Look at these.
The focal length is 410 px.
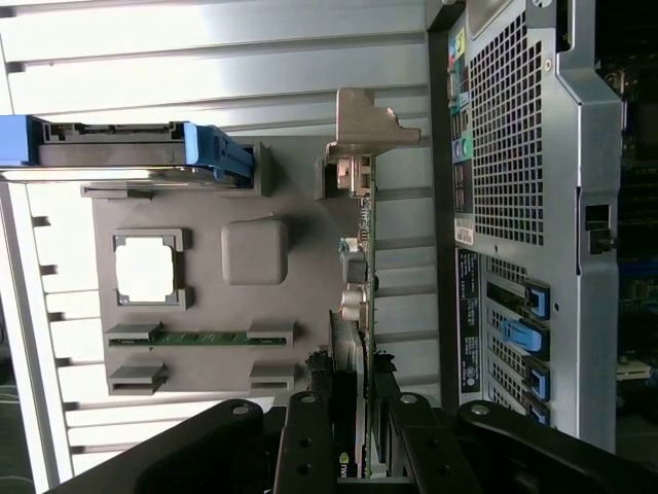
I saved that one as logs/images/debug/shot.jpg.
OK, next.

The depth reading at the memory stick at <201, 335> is 12.9in.
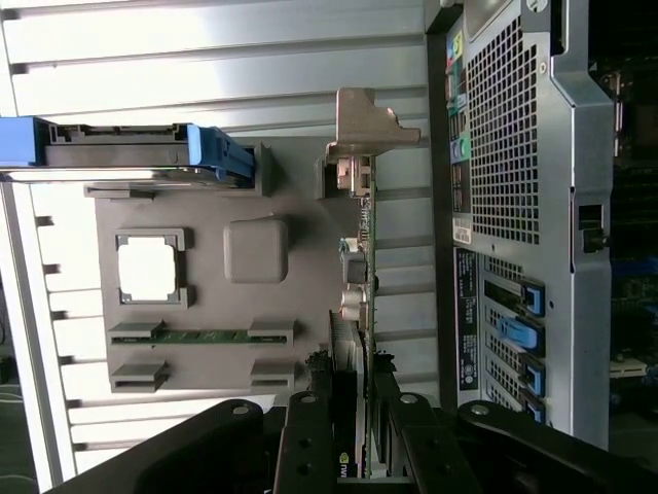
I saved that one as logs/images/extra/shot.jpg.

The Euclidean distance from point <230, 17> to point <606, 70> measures 11.3in.
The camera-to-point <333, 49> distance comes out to 12.3in.
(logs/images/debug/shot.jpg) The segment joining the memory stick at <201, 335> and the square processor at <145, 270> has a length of 2.7in.
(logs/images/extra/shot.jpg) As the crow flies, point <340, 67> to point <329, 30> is 1.1in.
